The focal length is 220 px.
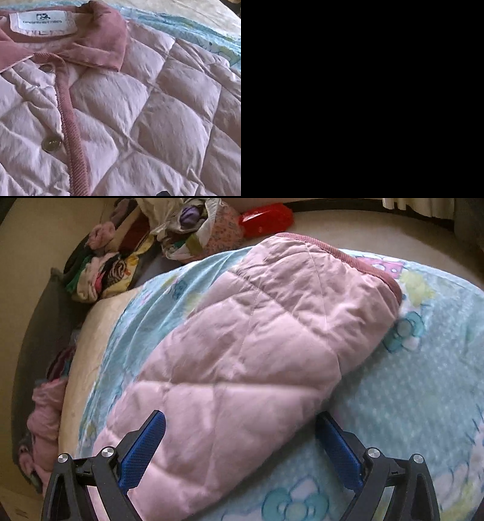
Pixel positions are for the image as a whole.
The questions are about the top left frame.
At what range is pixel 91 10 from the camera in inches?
12.41

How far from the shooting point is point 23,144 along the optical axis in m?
0.151

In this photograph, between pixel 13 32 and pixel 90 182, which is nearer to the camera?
pixel 90 182

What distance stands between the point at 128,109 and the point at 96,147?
53 mm

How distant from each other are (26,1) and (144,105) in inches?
13.73

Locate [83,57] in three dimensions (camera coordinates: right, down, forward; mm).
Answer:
(-39, -44, 234)

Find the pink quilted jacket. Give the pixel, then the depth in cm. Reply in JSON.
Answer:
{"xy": [5, 135], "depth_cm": 15.3}

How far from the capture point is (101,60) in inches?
9.31

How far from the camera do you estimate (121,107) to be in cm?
20.5

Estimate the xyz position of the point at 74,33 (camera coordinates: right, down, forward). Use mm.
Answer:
(-57, -87, 279)

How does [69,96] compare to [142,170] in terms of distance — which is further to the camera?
[69,96]

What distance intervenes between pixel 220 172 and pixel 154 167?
65 millimetres

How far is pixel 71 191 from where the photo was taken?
0.135m

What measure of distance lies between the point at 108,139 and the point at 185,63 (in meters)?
0.160

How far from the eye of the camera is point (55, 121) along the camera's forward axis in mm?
174

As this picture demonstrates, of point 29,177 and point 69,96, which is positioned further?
point 69,96

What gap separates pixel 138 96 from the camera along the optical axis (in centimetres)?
22.1

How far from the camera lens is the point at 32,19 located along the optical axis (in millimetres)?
278
